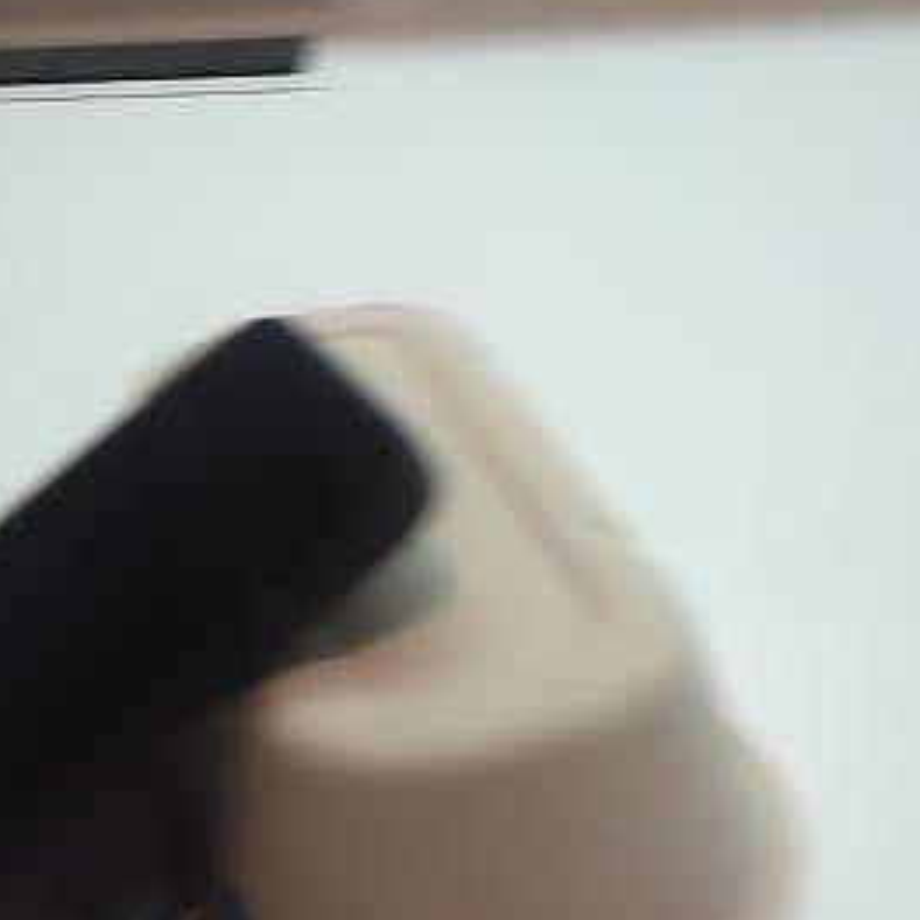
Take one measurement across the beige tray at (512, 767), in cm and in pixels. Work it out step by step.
Actual size: about 8.1 cm
Edges: (239, 761), (673, 595)
Apparent size = sqrt((673 - 239)^2 + (761 - 595)^2) = 465 px
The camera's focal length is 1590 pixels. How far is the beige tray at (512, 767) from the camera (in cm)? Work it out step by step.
Distance from the camera = focal length * actual size / apparent size = 1590 * 8.1 / 465 = 27.7 cm
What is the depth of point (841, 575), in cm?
36.0
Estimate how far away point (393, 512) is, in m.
0.274
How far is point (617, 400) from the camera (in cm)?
43.2
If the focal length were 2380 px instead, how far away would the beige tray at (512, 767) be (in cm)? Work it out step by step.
Distance from the camera = focal length * actual size / apparent size = 2380 * 8.1 / 465 = 41.5 cm
